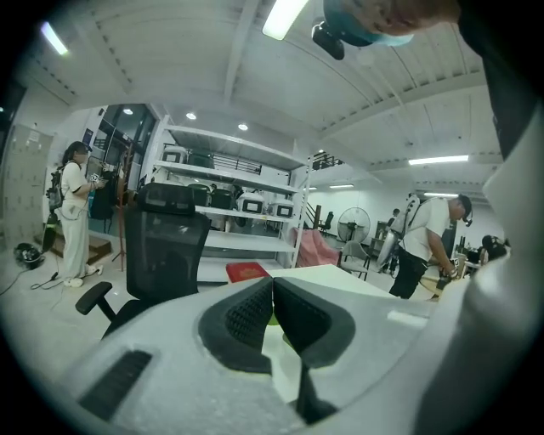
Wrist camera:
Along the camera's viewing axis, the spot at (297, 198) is 2130 millimeters out.
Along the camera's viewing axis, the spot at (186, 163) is 1287 millimeters out.
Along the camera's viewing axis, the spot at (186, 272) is 607 millimeters out.
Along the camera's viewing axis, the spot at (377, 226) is 4110 millimeters out.
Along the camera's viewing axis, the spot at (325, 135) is 2357 millimeters out.
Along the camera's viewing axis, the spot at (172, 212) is 622 millimeters out.
